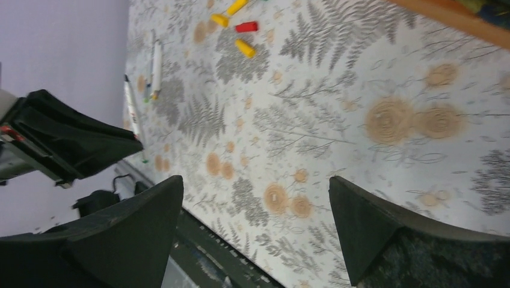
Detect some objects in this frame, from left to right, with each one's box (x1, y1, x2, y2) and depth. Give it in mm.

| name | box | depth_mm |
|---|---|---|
| white marker | [152, 40, 162, 100] | 575 |
| yellow block | [210, 14, 229, 28] | 408 |
| yellow block | [235, 39, 256, 58] | 366 |
| red block | [235, 21, 258, 32] | 366 |

